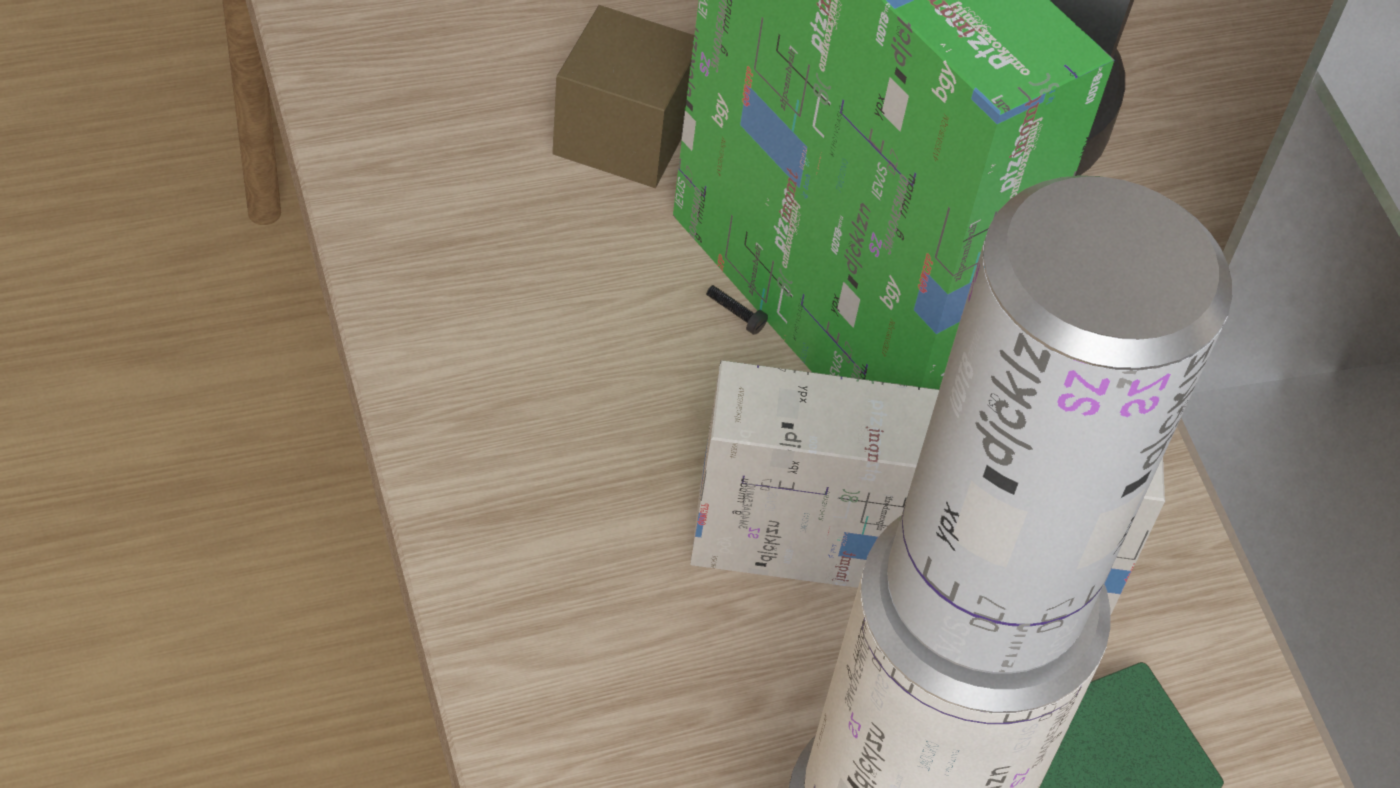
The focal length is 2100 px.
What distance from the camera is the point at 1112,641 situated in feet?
2.852

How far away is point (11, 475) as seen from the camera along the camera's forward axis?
1.612 m

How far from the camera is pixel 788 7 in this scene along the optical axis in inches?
32.45

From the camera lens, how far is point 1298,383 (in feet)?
3.127

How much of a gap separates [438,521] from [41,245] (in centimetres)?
99.6

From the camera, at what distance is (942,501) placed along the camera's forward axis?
0.489m

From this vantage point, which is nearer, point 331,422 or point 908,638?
point 908,638

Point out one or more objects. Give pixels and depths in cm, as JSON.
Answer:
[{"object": "cube", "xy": [623, 96], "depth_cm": 95.9}, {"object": "can", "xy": [1053, 416], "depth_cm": 44.3}]

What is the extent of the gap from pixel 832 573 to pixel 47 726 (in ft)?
2.708

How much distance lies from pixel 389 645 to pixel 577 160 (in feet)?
2.128

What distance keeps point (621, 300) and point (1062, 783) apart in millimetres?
303

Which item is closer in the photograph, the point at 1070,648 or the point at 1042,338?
the point at 1042,338

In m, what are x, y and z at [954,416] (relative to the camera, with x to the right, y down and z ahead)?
(0.057, 0.005, 0.470)

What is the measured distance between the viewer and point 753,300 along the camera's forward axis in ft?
3.139

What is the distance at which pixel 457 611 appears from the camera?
84.9 centimetres

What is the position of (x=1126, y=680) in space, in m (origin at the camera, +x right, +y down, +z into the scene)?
(0.168, 0.113, 0.826)

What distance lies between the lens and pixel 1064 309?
42.9cm

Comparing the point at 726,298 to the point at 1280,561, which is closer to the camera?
the point at 1280,561
